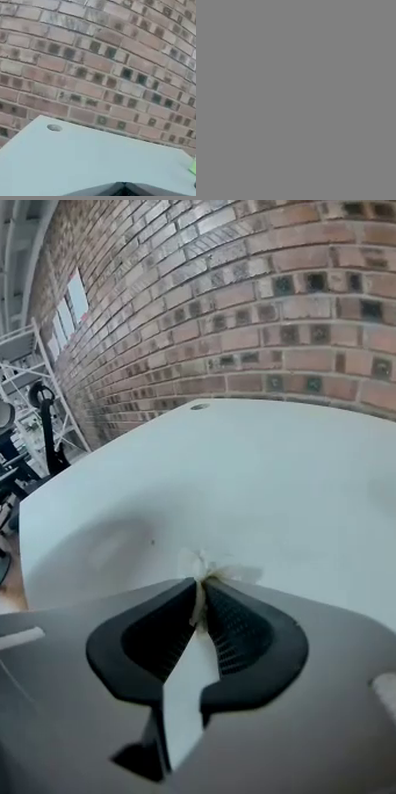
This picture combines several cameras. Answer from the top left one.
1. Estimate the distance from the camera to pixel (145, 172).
Approx. 35.5 centimeters
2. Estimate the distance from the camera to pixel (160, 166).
Approx. 40.3 centimeters
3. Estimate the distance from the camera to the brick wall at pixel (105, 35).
Approx. 54.8 centimeters
